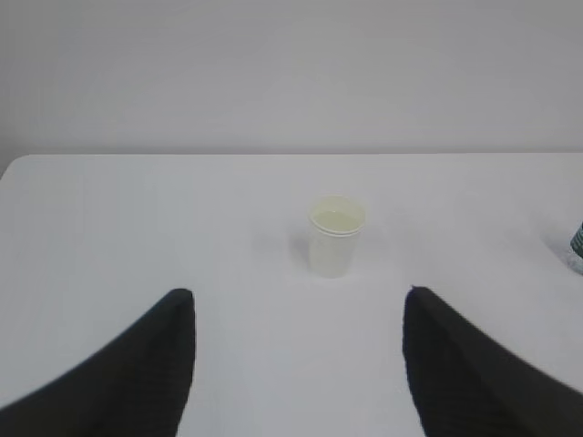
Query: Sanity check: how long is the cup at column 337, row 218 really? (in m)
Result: 0.101 meters
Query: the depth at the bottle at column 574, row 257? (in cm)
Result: 60.0 centimeters
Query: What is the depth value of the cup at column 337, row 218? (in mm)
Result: 546 millimeters
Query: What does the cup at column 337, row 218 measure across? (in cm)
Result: 5.6 centimeters
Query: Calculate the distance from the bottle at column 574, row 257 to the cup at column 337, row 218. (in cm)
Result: 32.8 centimeters
